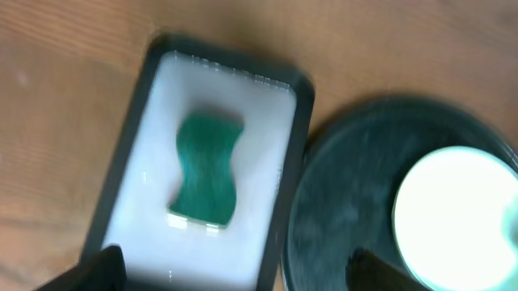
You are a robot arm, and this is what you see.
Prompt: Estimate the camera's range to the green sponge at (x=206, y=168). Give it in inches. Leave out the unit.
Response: 11.9

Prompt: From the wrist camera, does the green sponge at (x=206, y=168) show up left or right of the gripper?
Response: left

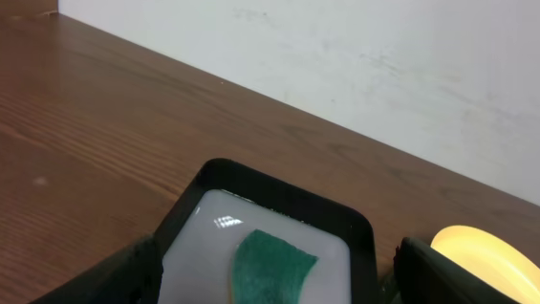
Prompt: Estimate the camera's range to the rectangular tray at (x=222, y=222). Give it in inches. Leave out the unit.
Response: 12.3

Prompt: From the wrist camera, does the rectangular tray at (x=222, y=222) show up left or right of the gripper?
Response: left

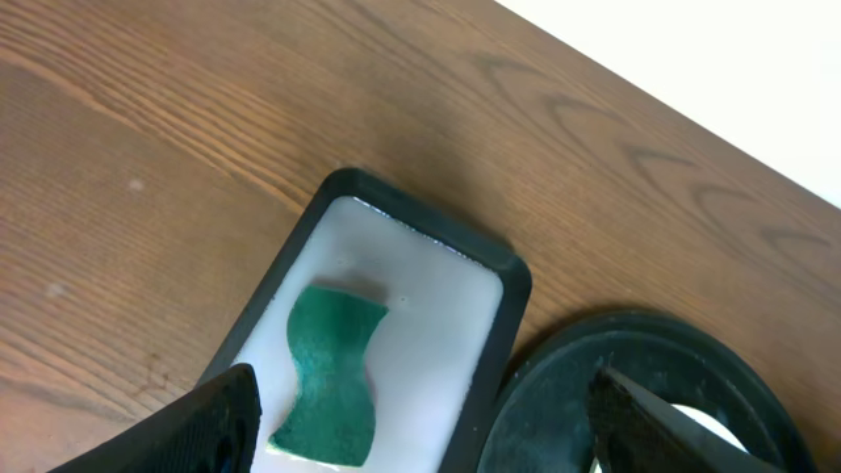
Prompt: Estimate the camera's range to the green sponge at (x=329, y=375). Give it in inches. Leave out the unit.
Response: 11.7

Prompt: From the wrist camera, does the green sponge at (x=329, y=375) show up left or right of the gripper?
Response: left

